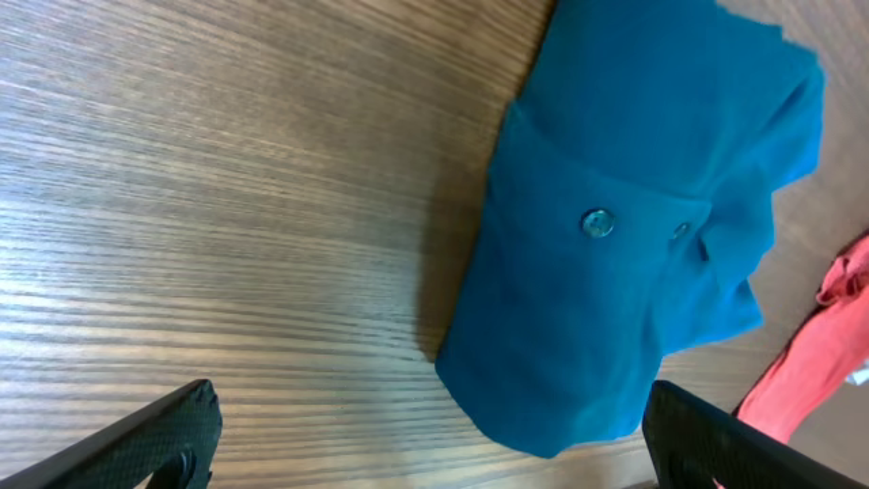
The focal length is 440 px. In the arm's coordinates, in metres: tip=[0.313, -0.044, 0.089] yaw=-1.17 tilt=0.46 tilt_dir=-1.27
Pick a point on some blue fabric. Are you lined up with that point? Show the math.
Blue fabric: at (661, 128)
Where the gripper would land: (317, 215)
Gap right in the image ≈ 0.116 m
Gap up in the image ≈ 0.036 m
Image right, in the arm's axes = (cos(yaw), sin(yaw)) = (cos(-1.17), sin(-1.17)) = (0.390, -0.921)
Image up, in the arm's axes = (-sin(yaw), cos(yaw)) = (0.921, 0.390)
Move = gap right × image right + gap up × image up = 0.116 × (0.390, -0.921) + 0.036 × (0.921, 0.390) = (0.078, -0.093) m
Goal = tip + move = (0.313, -0.044) + (0.078, -0.093) = (0.391, -0.137) m
Length of the move = √(0.078² + (-0.093)²) = 0.121 m
Lined up (within 0.02 m)? 0.121 ≥ 0.02, so no
